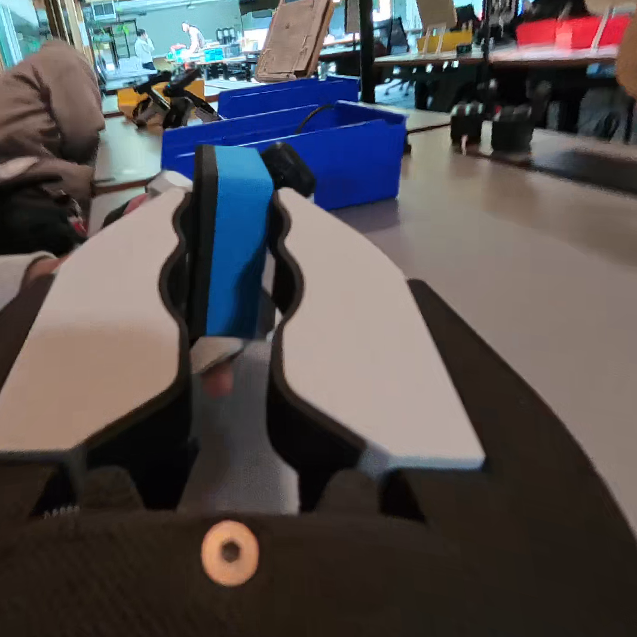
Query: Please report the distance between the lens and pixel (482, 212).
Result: 21.9 in.
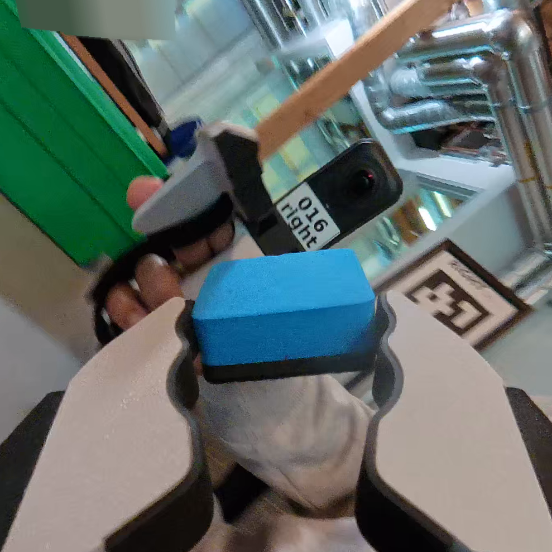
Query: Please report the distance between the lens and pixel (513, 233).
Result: 131.5 in.
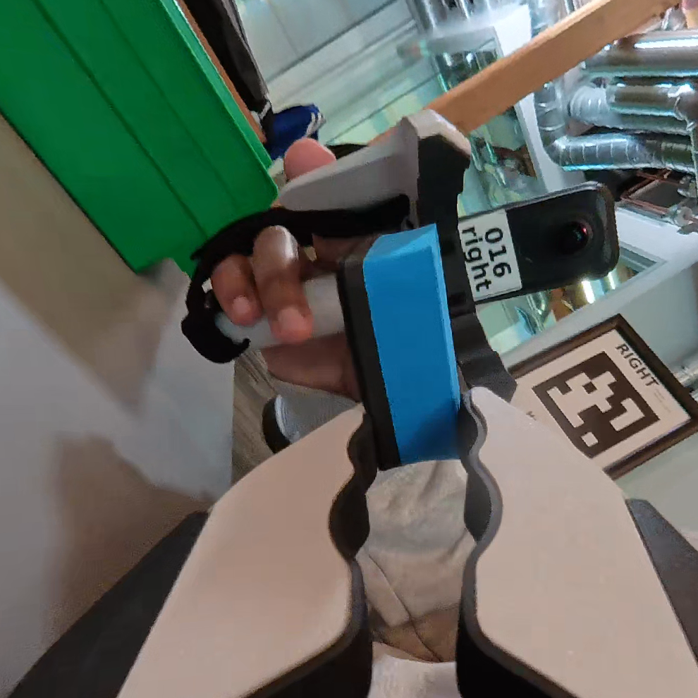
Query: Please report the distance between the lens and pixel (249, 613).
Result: 2.9 in.
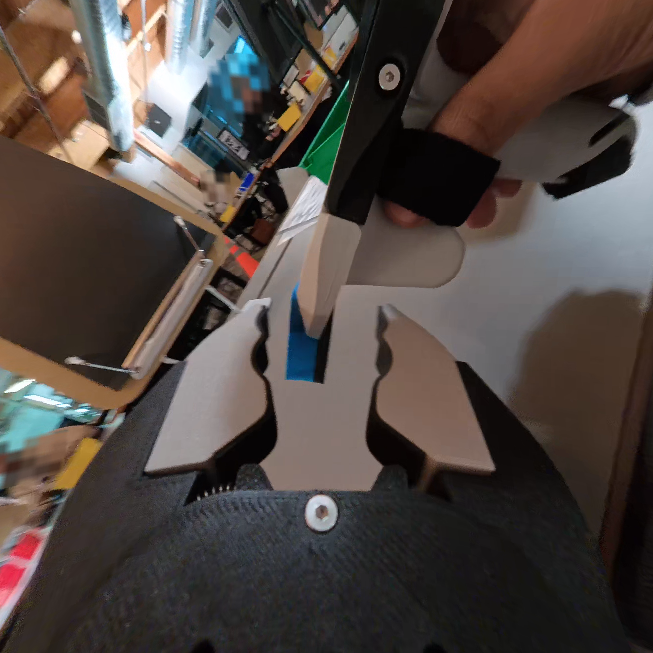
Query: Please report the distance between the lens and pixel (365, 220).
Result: 3.6 in.
